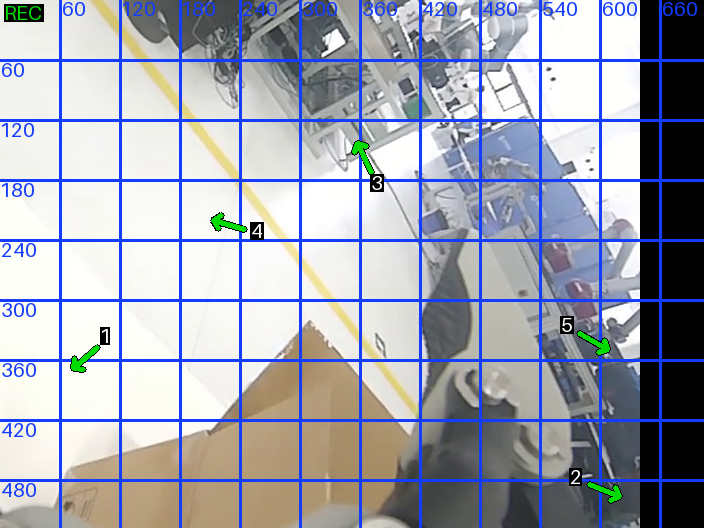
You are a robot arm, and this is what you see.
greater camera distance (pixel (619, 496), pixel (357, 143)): Pixel (619, 496).
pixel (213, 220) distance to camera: 2.16 metres.
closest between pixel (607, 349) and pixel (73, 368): Pixel (73, 368).
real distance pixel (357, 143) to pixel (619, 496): 4.31 metres.
